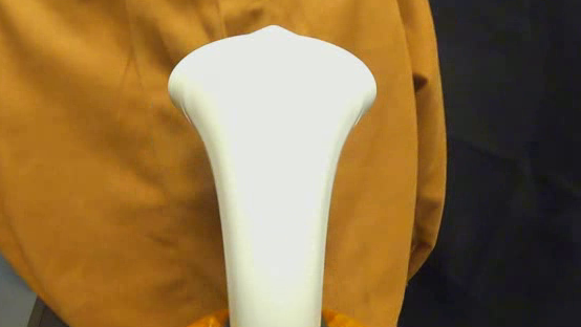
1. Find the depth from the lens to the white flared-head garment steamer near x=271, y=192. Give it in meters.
0.112
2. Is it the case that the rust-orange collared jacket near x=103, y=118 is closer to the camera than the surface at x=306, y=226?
Nope.
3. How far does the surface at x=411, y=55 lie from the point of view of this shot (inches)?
11.5
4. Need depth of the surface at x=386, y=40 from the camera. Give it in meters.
0.269
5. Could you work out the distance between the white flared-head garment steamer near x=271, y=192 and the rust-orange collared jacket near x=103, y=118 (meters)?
0.174
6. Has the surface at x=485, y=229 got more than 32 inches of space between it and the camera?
Nope.
